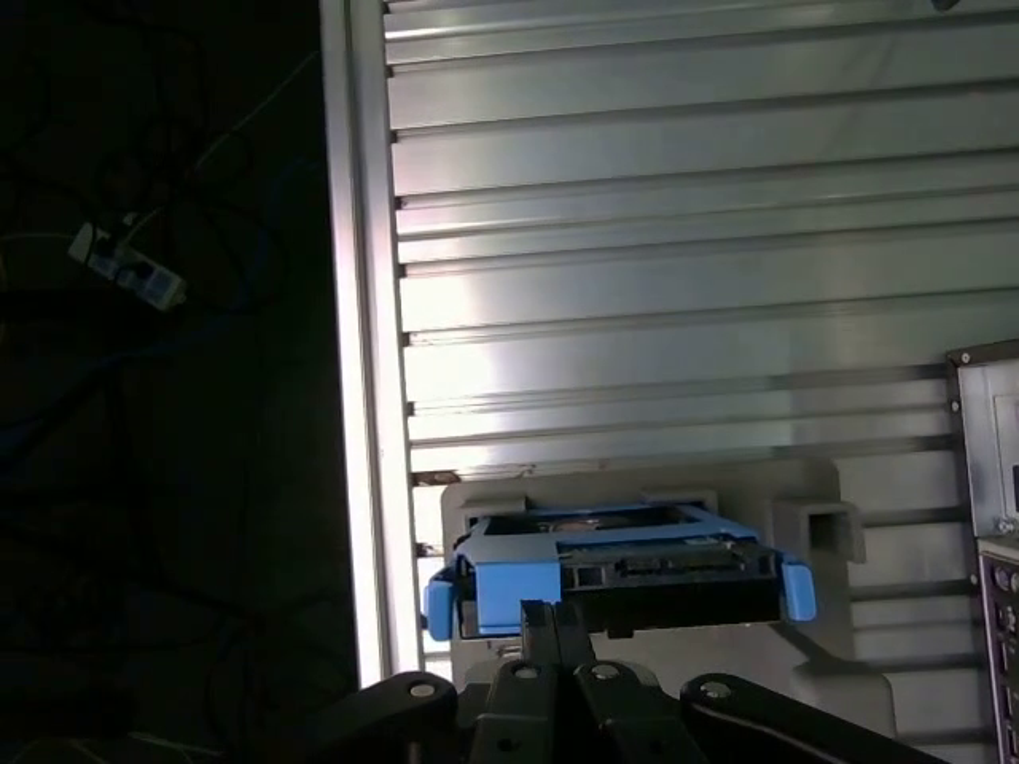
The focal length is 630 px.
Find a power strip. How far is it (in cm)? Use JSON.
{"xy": [129, 268], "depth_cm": 119.1}
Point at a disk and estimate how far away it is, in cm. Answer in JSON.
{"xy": [669, 570], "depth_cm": 19.6}
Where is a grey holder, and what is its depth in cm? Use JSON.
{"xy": [812, 527], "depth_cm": 32.4}
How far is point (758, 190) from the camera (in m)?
0.353
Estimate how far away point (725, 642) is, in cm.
33.5
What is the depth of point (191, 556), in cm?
117.4
